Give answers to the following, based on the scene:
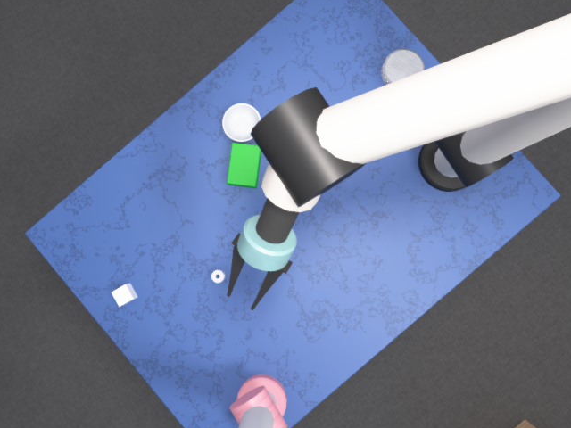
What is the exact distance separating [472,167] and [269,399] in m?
0.56

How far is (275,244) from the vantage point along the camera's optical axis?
752mm

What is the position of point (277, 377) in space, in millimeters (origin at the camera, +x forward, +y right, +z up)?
(1190, -18, -344)

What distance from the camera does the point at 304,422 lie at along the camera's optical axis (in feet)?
6.58

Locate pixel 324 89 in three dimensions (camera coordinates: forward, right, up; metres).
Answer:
(1.219, 0.083, 0.267)

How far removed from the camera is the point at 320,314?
1195 mm

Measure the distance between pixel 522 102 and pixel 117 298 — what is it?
898 millimetres

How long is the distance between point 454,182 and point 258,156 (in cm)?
40.6

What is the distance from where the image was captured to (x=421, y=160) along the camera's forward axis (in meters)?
1.18

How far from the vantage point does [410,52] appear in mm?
1183

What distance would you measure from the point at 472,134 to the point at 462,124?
40.9cm

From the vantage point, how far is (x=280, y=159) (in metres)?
0.64

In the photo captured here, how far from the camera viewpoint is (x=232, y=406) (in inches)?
41.88

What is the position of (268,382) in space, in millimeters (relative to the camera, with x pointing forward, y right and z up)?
(1156, -34, -343)

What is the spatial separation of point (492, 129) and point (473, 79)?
0.36 metres

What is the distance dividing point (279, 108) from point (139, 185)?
670mm

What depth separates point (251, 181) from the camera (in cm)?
117.5

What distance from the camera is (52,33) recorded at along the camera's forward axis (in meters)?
2.09
